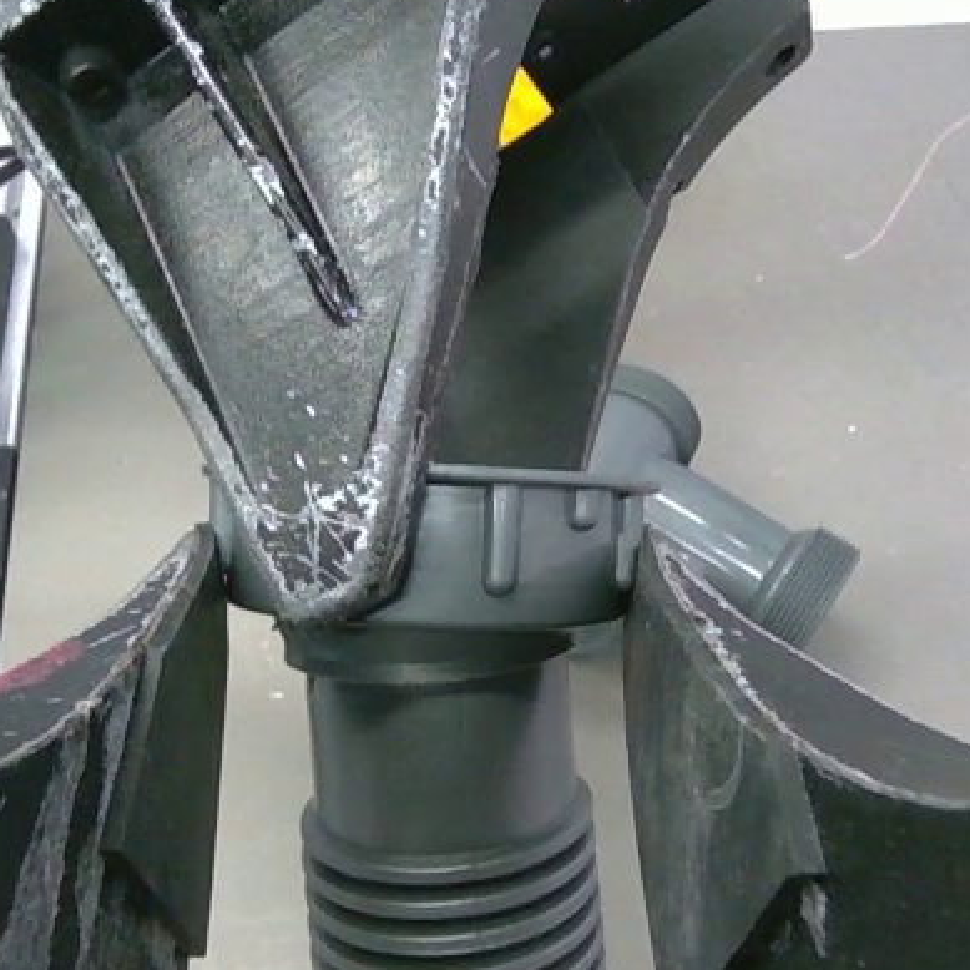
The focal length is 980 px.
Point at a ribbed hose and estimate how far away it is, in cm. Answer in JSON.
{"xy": [485, 933], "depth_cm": 13.1}
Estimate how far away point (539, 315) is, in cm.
17.7
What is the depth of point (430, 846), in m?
0.132
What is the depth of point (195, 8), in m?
0.121
